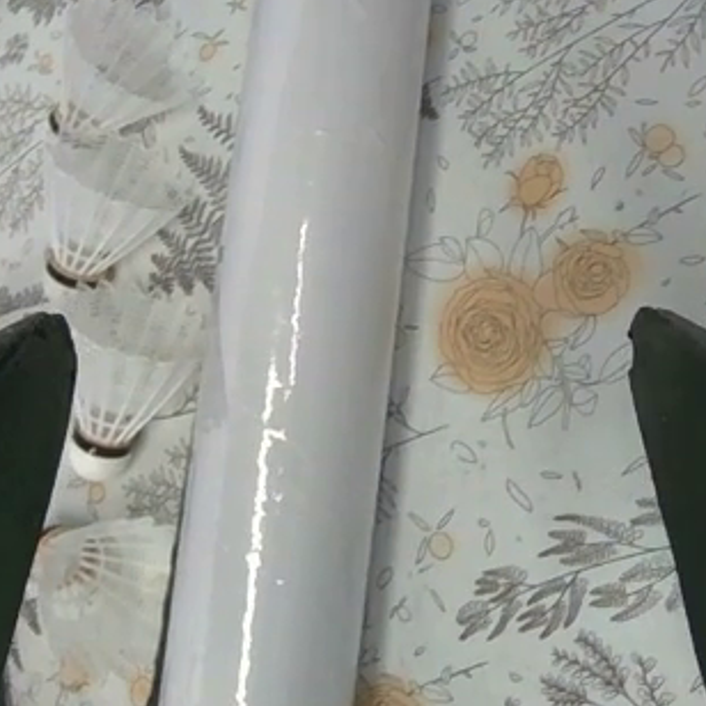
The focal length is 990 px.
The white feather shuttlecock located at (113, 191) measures 6.0 cm across.
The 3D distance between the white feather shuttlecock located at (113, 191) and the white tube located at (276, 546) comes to 19.2 cm.
